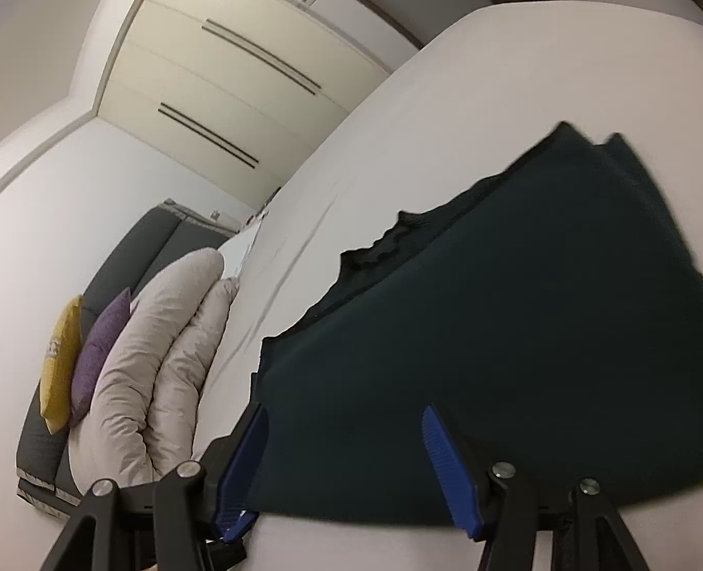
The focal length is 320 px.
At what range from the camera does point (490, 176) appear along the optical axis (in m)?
0.256

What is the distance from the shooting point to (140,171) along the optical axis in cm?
193.5

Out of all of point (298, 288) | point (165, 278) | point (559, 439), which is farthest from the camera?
point (165, 278)

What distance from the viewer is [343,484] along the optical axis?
204 mm

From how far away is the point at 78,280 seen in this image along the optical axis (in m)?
1.402

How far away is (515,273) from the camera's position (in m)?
0.185

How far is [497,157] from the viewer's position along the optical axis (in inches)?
10.99

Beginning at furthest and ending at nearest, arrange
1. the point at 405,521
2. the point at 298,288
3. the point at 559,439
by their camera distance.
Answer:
the point at 298,288
the point at 405,521
the point at 559,439

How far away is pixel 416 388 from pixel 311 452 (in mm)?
124

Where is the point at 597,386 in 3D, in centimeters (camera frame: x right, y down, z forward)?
(11.6, 4.3, 11.0)

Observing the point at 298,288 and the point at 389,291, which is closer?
the point at 389,291

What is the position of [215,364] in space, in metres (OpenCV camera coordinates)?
(-0.369, 0.209, 0.785)

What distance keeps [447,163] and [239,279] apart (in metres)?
0.936

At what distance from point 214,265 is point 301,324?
2.440 ft

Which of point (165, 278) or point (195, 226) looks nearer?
point (165, 278)

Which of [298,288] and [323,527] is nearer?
[323,527]

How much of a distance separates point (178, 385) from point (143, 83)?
7.590ft

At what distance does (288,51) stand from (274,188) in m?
1.110

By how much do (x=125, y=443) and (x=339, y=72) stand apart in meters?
2.150

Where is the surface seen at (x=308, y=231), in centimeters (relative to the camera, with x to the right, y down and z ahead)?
(-9.2, -11.9, 68.0)

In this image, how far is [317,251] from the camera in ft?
1.827

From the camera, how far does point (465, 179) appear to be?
306 mm

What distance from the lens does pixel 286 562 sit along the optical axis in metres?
0.191
